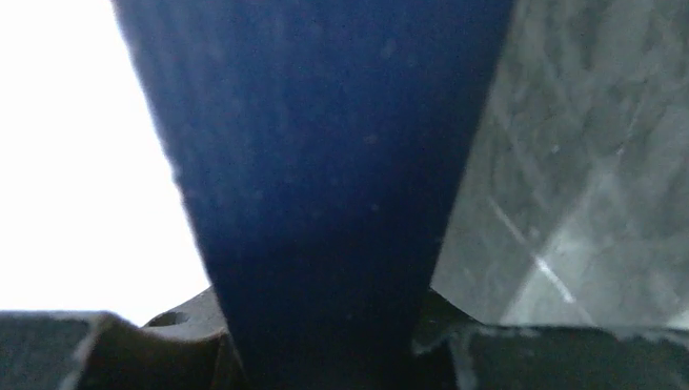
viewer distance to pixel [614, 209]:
13 cm
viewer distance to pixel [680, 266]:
12 cm
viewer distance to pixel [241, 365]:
6 cm
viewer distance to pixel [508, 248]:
18 cm
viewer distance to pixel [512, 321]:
20 cm
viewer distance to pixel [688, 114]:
10 cm
